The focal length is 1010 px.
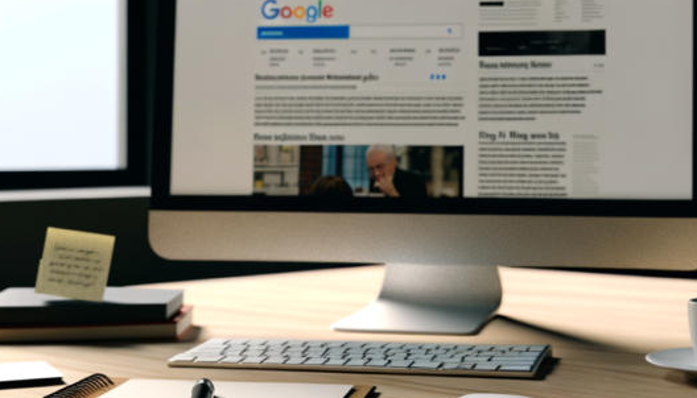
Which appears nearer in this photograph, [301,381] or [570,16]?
[301,381]

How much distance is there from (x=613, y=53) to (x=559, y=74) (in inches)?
2.4

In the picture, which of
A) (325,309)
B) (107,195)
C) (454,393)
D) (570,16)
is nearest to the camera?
(454,393)

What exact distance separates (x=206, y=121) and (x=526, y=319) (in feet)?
1.38

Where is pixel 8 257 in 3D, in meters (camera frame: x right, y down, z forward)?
(-0.63, 0.11, 1.99)

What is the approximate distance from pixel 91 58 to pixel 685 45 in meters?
1.75

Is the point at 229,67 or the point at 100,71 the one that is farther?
the point at 100,71

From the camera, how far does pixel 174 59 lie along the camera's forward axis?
116cm

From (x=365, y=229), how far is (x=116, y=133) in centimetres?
153

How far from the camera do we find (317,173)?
111 centimetres

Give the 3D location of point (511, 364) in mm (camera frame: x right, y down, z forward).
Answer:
(136, 138, 842)

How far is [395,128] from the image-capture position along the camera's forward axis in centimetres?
109

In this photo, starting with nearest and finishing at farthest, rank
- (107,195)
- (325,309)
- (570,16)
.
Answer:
1. (570,16)
2. (325,309)
3. (107,195)

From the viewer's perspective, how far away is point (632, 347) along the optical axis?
96cm

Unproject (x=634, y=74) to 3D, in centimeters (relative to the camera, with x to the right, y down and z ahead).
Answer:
(29, -13, 102)

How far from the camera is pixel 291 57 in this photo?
1118 mm

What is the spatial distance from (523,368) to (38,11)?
1.87m

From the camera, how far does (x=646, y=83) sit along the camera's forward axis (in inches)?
40.1

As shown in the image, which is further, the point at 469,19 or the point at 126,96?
the point at 126,96

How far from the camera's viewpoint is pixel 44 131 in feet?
7.92

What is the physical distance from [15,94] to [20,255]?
1.72 feet

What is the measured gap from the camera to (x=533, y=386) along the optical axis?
796 mm

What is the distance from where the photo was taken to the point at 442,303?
114 centimetres
